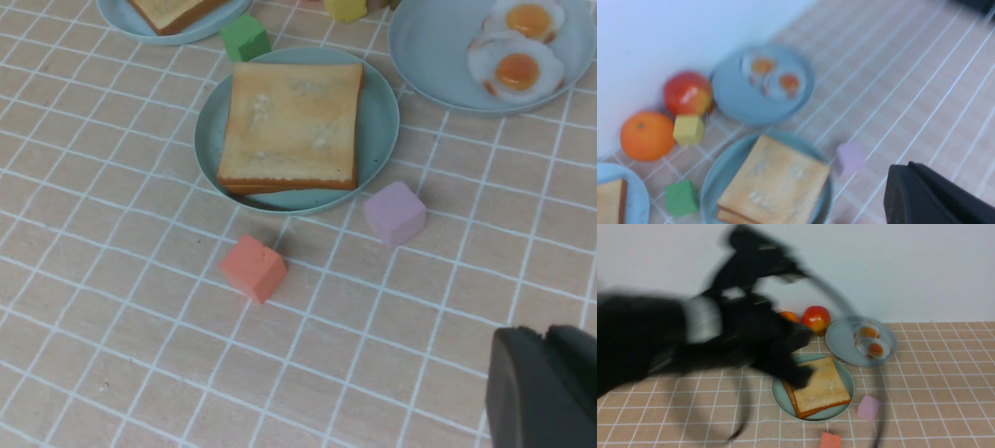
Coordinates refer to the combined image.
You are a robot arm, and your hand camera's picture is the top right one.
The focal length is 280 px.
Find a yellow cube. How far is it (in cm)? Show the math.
Position in the image: (688, 129)
Edge pixels: (673, 131), (705, 129)
Size in the image = sqrt((705 - 673)**2 + (131 - 129)**2) = 32 px
Physical size ~ 5.1 cm
Distance = focal length * physical size / size in the image = 280 * 5.1 / 32 = 44.6 cm
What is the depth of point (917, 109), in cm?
52.4
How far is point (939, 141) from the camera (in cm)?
48.2
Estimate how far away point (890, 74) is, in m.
0.577
